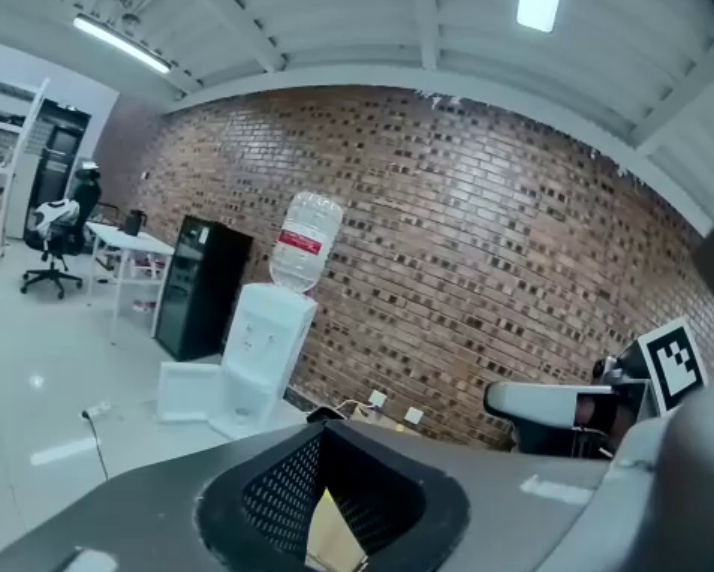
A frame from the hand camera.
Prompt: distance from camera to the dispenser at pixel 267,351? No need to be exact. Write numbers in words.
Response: eighty-six centimetres

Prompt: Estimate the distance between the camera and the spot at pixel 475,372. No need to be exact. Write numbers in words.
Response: one hundred eighteen centimetres

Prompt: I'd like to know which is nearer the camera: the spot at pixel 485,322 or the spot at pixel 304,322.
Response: the spot at pixel 304,322

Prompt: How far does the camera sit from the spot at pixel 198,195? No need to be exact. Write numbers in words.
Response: one hundred seventy-seven centimetres

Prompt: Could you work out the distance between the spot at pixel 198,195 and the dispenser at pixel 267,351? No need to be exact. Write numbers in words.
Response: one hundred eighty-seven centimetres

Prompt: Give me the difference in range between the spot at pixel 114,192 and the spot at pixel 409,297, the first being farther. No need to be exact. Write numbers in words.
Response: one hundred fifteen centimetres

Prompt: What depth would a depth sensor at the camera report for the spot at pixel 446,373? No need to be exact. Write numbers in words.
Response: one hundred twenty-two centimetres

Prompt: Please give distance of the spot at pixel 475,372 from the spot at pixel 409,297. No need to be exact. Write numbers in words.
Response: fifty-seven centimetres

